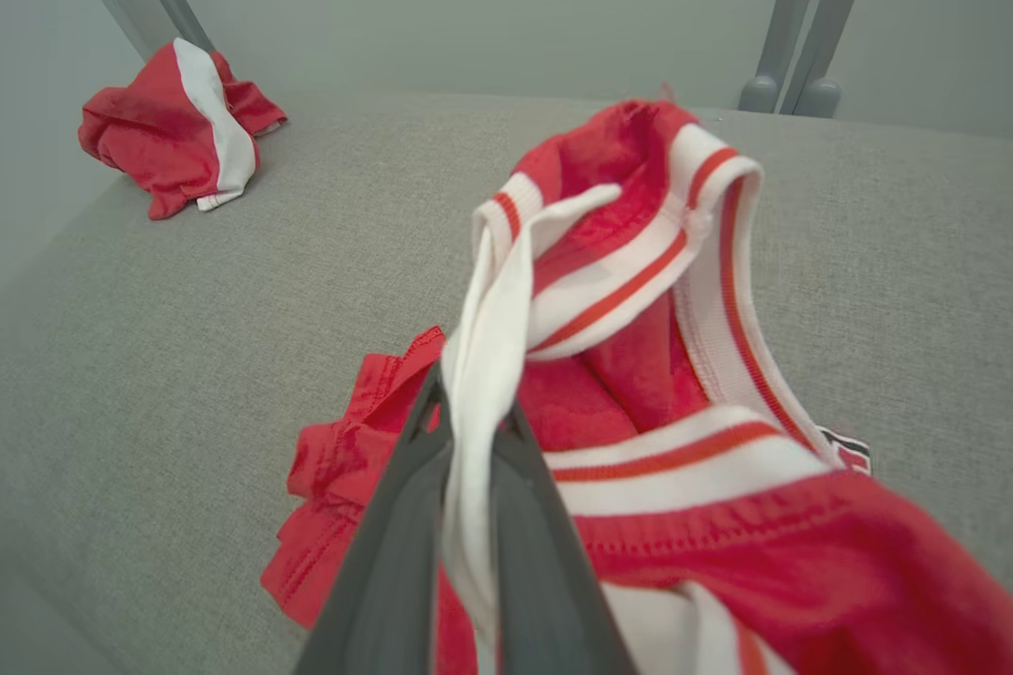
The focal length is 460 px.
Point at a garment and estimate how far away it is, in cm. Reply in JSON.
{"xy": [172, 125], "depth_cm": 39.1}
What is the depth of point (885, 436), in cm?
18.9
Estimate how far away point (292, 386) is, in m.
0.27
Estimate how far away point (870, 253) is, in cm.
23.9
